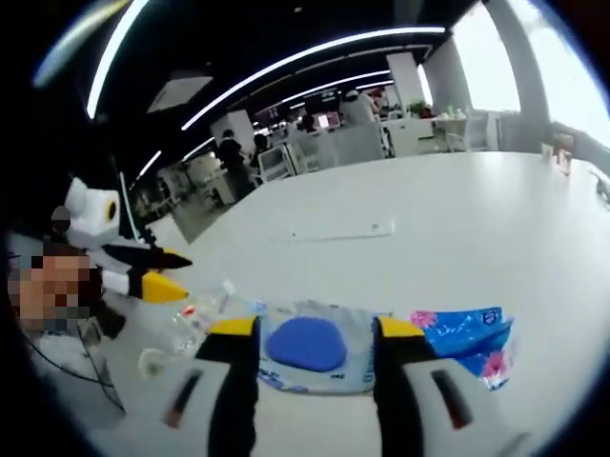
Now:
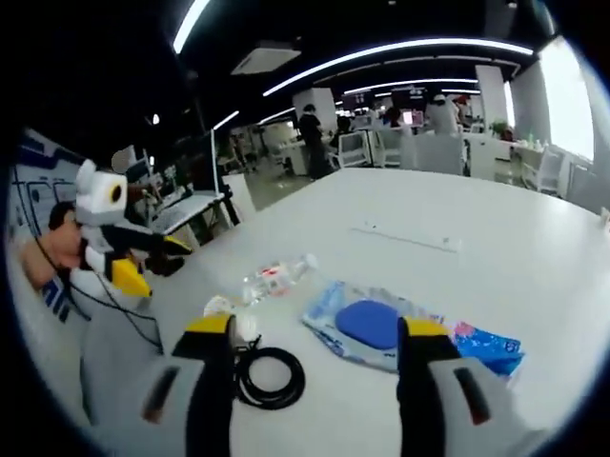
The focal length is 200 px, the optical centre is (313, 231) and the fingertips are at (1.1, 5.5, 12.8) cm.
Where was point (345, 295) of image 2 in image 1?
[270, 318]
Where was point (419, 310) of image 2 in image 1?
[360, 314]
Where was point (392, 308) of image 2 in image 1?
[326, 321]
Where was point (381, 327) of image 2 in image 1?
[320, 345]
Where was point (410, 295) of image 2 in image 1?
[344, 299]
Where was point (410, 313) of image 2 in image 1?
[349, 320]
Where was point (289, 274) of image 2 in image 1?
[207, 309]
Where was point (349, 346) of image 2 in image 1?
[287, 376]
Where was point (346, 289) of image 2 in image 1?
[270, 311]
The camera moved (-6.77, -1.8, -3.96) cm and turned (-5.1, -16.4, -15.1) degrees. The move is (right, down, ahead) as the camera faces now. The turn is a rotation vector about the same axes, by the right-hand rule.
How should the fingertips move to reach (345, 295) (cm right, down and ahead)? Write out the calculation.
Match in image 1: (270, 318)
Lens distortion: too large to triangulate
Estimated depth ≈ 33.4 cm
Right of the camera ≈ 5.5 cm
Down from the camera ≈ 11.3 cm
Offset = (right, down, depth) − fingertips = (5.5, 11.3, 33.4) − (1.1, 5.5, 12.8) = (4.4, 5.8, 20.6) cm
Between the fingers? no
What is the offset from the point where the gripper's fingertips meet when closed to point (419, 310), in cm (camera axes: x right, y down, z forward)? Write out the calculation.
Match in image 1: (360, 314)
Lens distortion: too large to triangulate
Estimated depth ≈ 26.2 cm
Right of the camera ≈ 16.5 cm
Down from the camera ≈ 12.4 cm
Offset = (right, down, depth) − fingertips = (16.5, 12.4, 26.2) − (1.1, 5.5, 12.8) = (15.4, 6.9, 13.4) cm
Between the fingers? no
